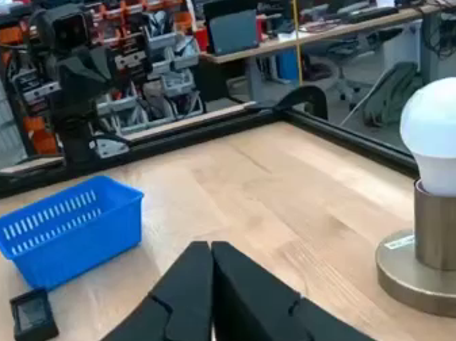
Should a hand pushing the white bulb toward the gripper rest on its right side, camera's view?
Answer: yes
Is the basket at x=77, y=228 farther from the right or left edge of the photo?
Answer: right
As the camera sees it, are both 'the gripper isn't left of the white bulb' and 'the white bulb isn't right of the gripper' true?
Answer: no
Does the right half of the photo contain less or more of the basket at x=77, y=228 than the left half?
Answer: less
